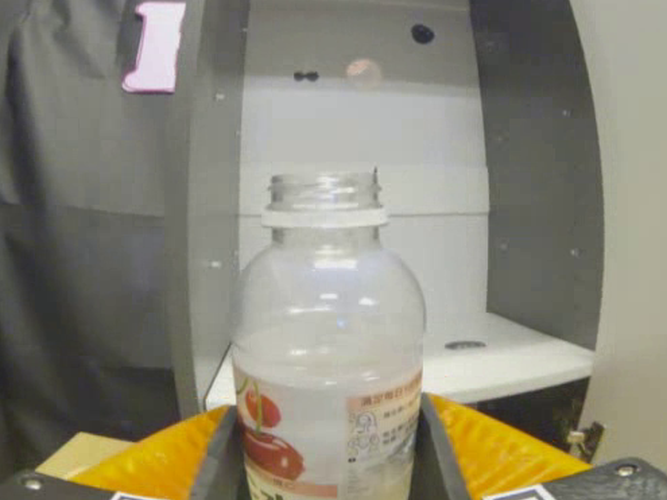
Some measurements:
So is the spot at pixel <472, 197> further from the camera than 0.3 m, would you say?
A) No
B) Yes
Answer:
B)
